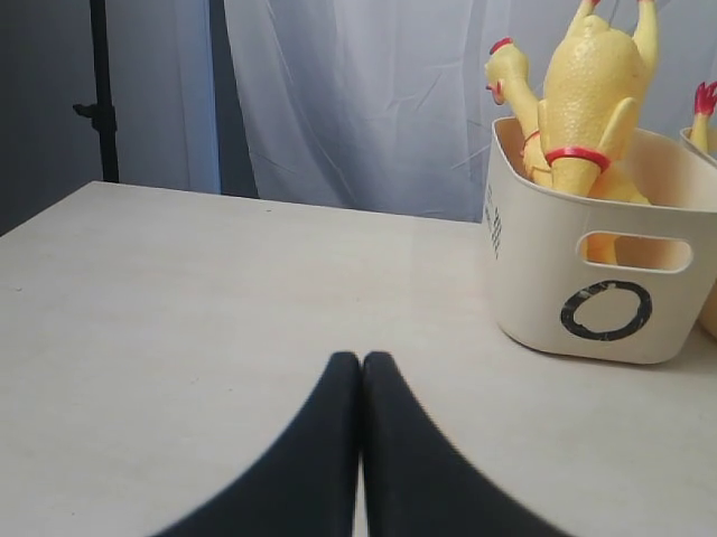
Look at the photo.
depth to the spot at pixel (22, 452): 13in
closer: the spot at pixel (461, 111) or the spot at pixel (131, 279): The spot at pixel (131, 279)
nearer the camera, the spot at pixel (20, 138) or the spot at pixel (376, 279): The spot at pixel (376, 279)
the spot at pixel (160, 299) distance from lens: 20in
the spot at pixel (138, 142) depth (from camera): 45in
